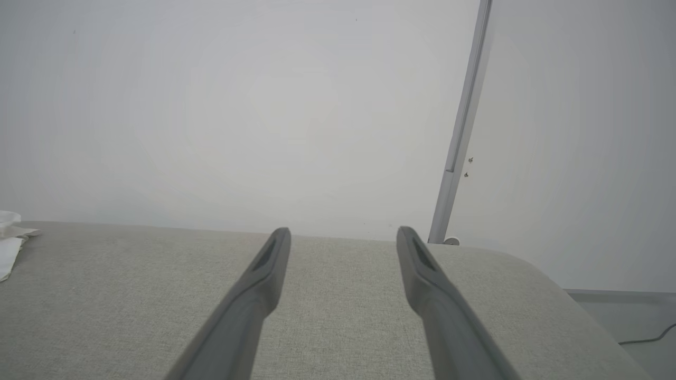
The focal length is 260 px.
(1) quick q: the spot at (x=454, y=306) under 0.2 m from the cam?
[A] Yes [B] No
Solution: [A] Yes
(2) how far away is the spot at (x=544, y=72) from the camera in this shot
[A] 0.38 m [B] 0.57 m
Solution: [B] 0.57 m
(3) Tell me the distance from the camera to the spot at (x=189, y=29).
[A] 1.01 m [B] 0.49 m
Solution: [B] 0.49 m
